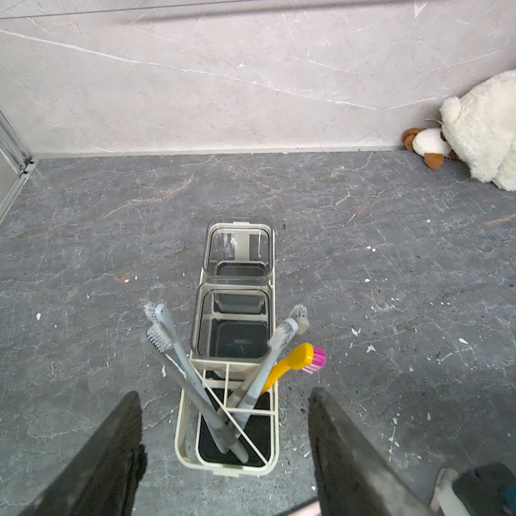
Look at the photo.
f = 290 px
**What's the range from the camera to the toothbrush near (204, 403)?**
24.3 cm.

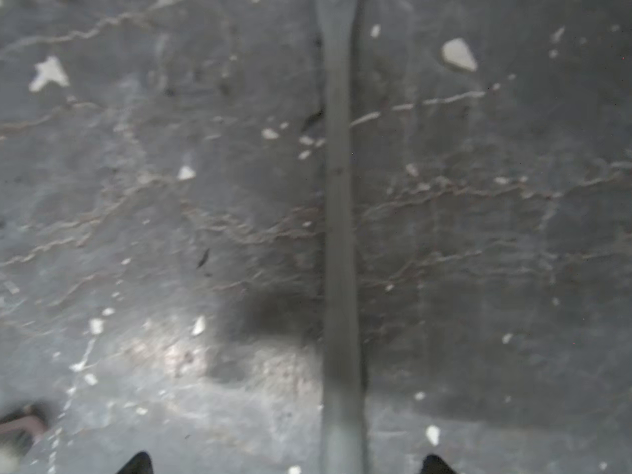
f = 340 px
**What's the range from the camera to the grey toothbrush near (340, 410)?**
11.4 cm.

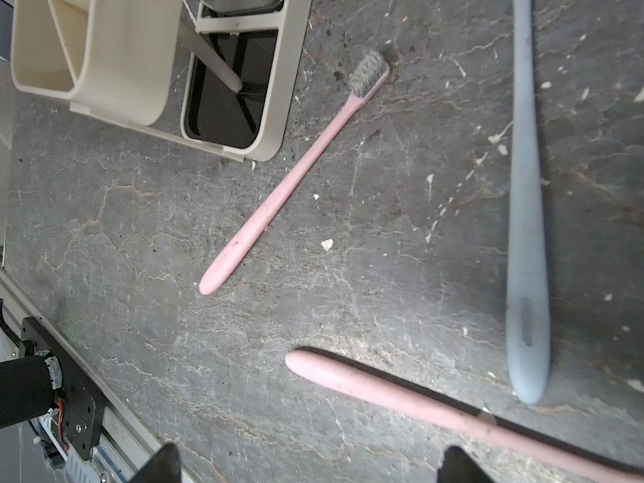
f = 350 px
**What's the range from the camera to the toothbrush near (370, 74)?**
17.2 cm.

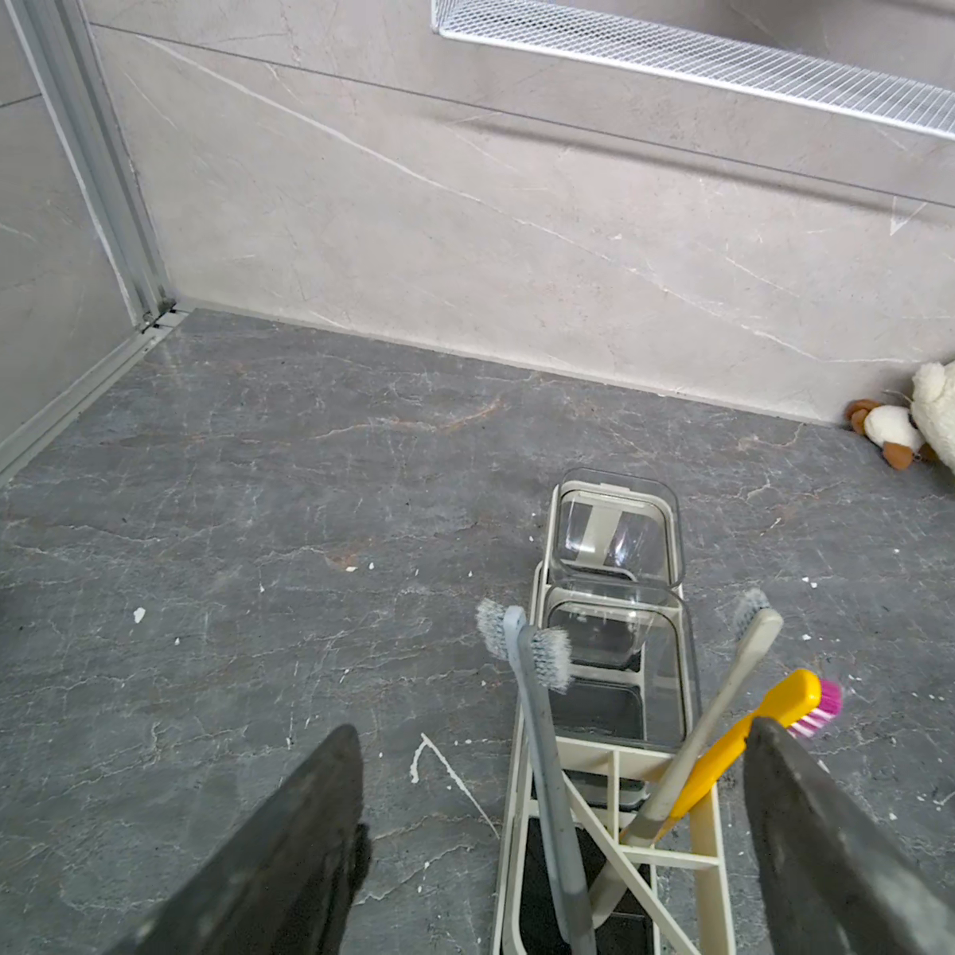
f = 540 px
**What's the range from the camera to the yellow brush?**
17.6 cm.

